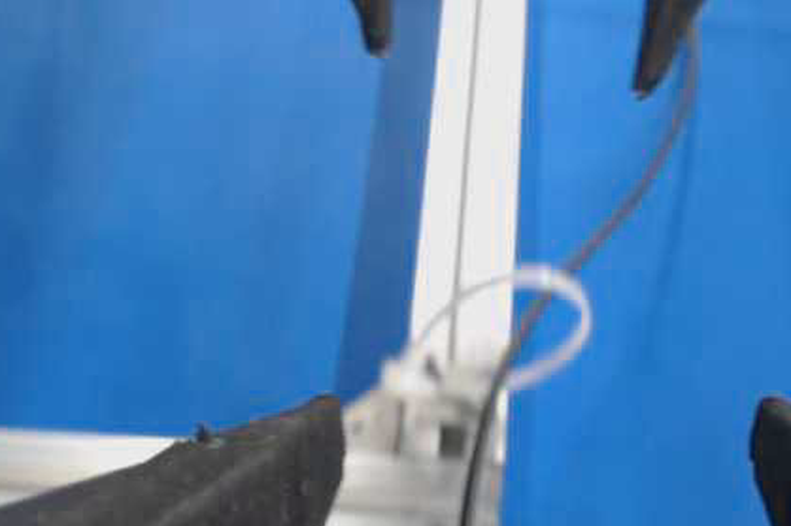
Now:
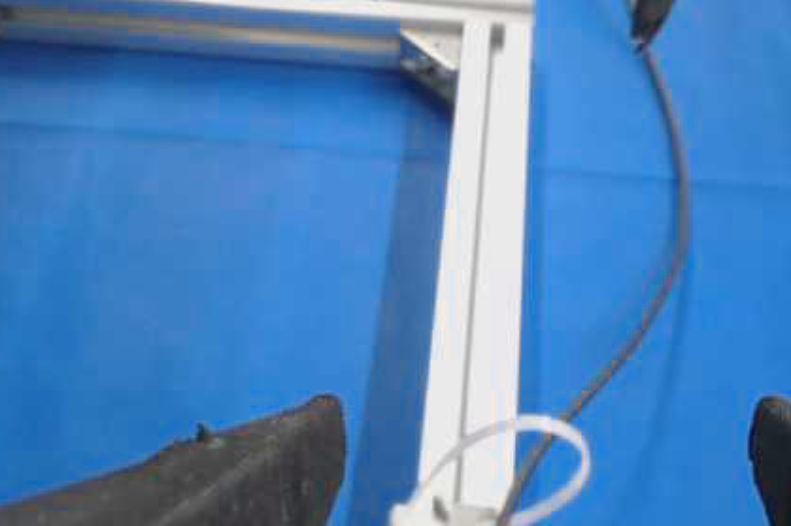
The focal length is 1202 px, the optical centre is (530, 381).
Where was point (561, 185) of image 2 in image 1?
[561, 25]
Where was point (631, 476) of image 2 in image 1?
[633, 334]
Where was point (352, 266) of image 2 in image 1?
[338, 111]
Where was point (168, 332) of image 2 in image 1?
[145, 180]
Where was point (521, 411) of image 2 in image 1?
[520, 264]
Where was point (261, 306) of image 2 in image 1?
[242, 152]
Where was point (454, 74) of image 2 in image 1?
out of view
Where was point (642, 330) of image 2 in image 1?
[646, 181]
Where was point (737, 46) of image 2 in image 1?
out of view
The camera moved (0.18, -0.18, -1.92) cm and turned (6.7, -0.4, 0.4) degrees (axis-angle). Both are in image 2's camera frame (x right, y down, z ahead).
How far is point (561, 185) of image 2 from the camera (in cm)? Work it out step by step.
Match in image 1: (561, 25)
Lens distortion: small
Corrected for the turn = (561, 25) rotated by (-6.7, 0.4, -0.4) degrees = (567, 173)
Shift in y = 173 - 185 = -12 px
Pixels from centre = 173 - 381 = -208 px
Depth = (focal length * move down - pixels from centre * move ahead) / shift = (1202 * (-0.18) - (-208) * (-1.92)) / (-12) = (-216.36 - 399.36) / (-12) = -615.72 / (-12) = 51.3 cm
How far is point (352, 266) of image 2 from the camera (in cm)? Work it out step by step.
Match in image 1: (338, 111)
Lens distortion: small
Corrected for the turn = (338, 111) rotated by (-6.7, 0.4, -0.4) degrees = (349, 257)
Shift in y = 257 - 266 = -9 px, too small to triangulate
Depth ~ 47.5 cm
